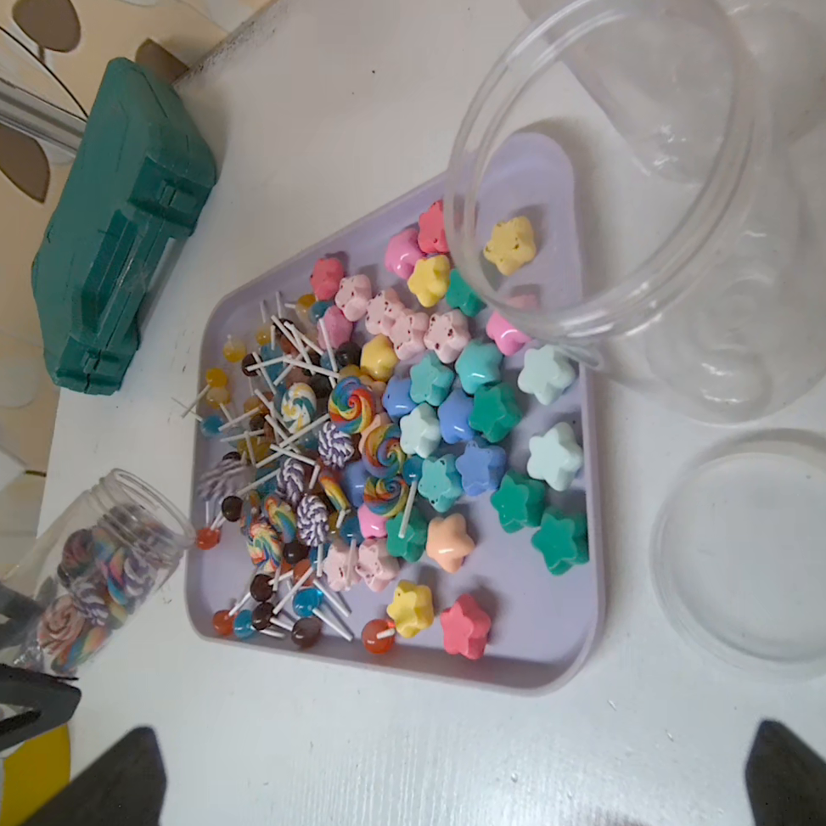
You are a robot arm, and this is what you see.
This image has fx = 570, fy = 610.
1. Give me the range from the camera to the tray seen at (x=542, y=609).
22.8 centimeters
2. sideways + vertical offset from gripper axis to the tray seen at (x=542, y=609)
3.9 centimeters right, 7.1 centimeters down
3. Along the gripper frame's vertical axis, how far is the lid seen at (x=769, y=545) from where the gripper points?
2.1 centimeters down
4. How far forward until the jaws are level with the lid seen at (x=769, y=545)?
8.5 centimeters
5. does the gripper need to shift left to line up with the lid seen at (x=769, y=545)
no
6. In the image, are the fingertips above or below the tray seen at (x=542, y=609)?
below
